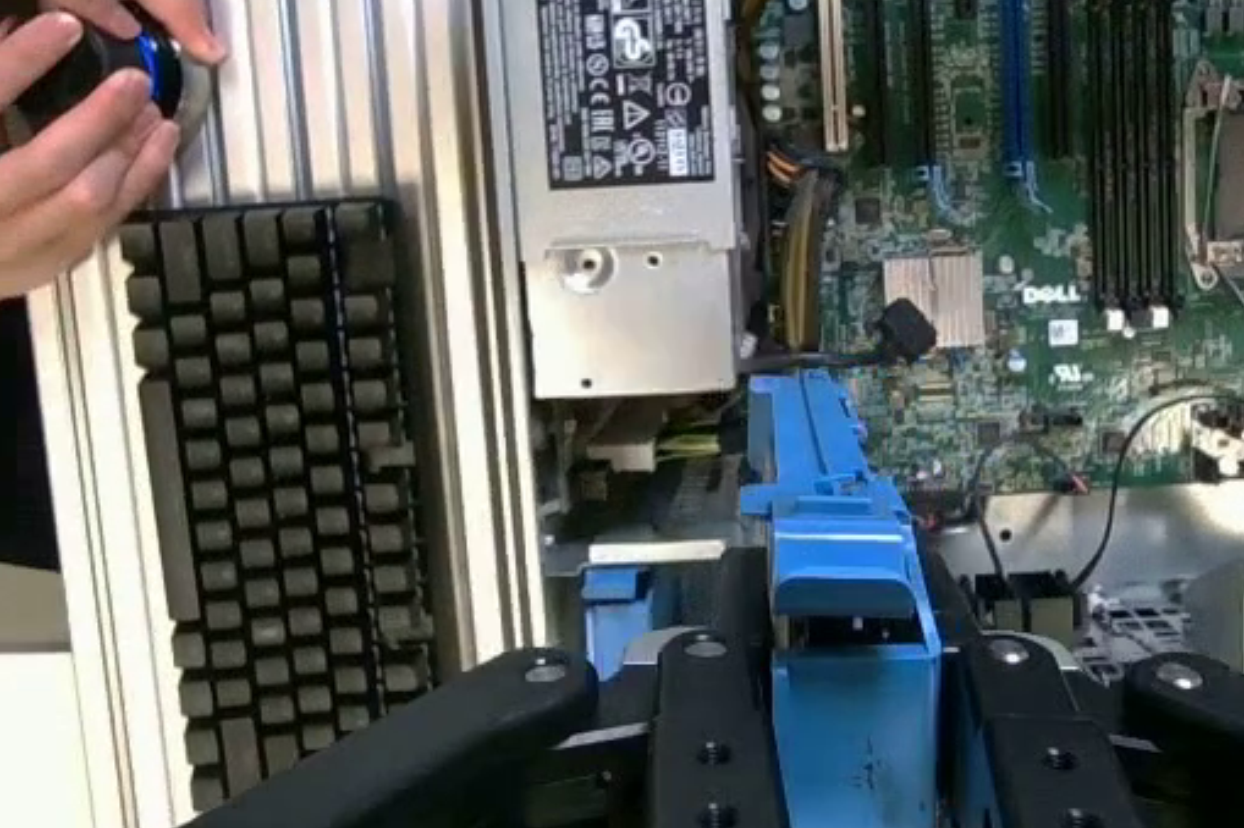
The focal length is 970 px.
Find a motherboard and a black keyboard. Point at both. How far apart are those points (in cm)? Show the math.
Motherboard: at (1120, 94), depth ≈ 43.4 cm
Black keyboard: at (274, 399), depth ≈ 44.2 cm
Gap across the image ≈ 41.2 cm
Depth gap = 44.2 − 43.4 = 0.8 cm
Distance = √(gap across the image² + depth gap²) = √(41.2² + 0.8²) = 41.2 cm
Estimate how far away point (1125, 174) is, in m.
0.437
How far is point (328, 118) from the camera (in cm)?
45.6
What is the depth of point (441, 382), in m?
0.465
